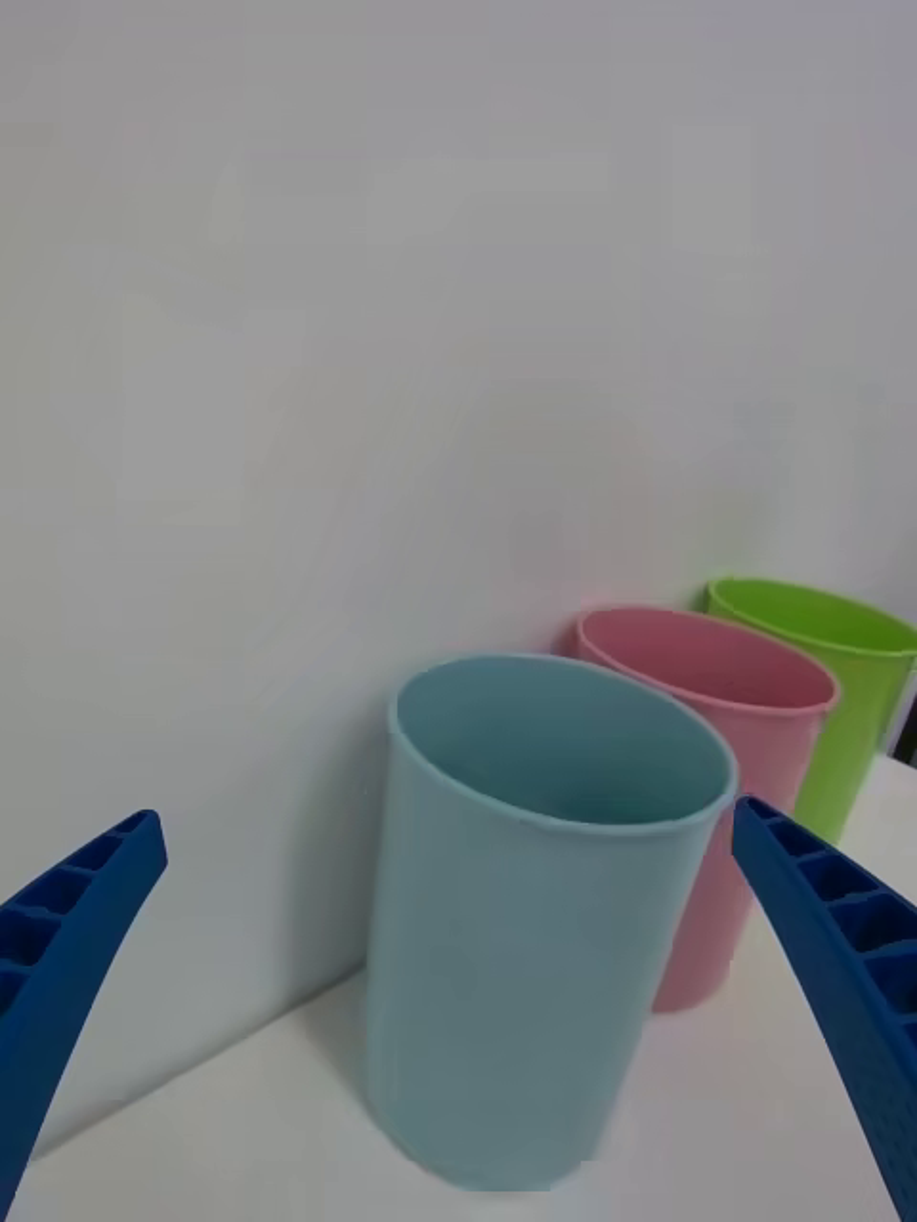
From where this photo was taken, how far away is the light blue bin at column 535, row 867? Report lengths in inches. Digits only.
11.6
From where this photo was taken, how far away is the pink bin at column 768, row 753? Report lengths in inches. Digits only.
16.4
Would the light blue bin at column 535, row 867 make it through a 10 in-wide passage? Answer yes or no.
Yes
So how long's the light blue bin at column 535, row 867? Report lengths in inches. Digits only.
10.5
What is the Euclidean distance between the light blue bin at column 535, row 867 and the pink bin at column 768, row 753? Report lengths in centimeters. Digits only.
18.9
